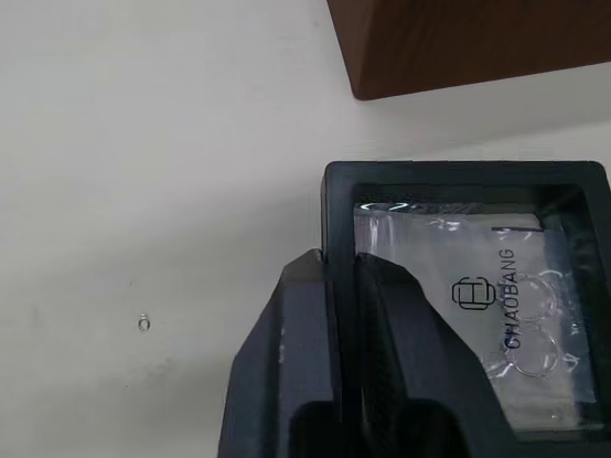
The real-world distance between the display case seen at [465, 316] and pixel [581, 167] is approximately 4.5 centimeters.
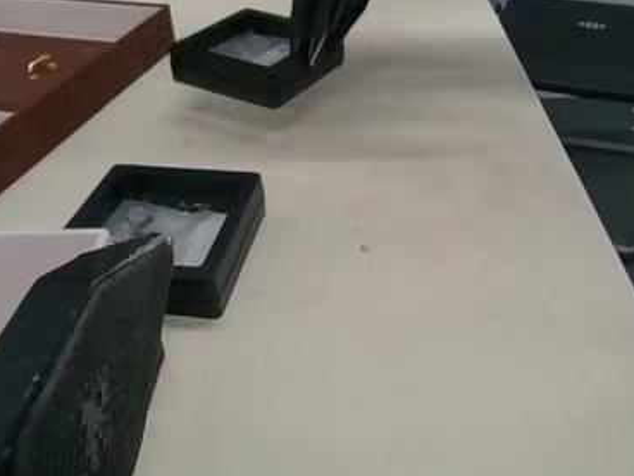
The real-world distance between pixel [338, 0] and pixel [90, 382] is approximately 29.0 centimeters.
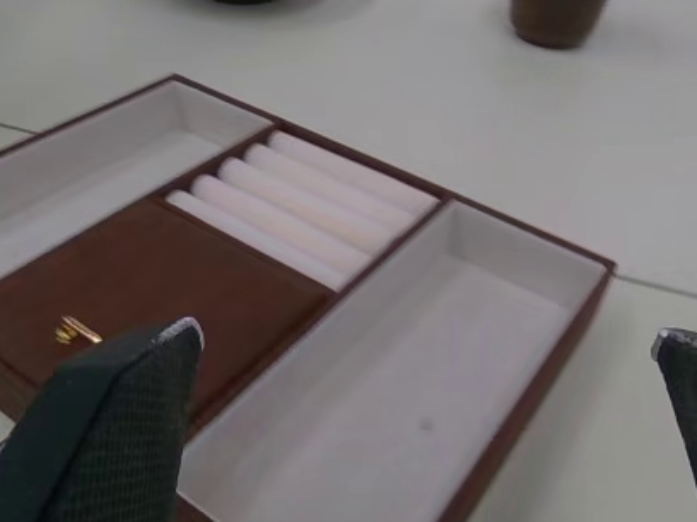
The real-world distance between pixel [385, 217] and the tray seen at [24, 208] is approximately 15.3 centimeters.
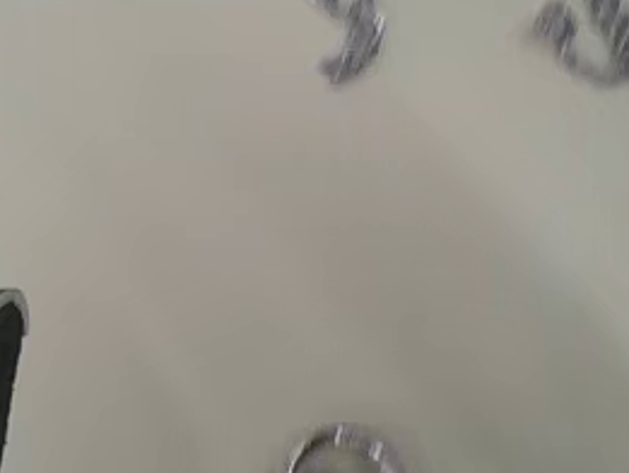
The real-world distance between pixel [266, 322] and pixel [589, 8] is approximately 9.1 centimeters.
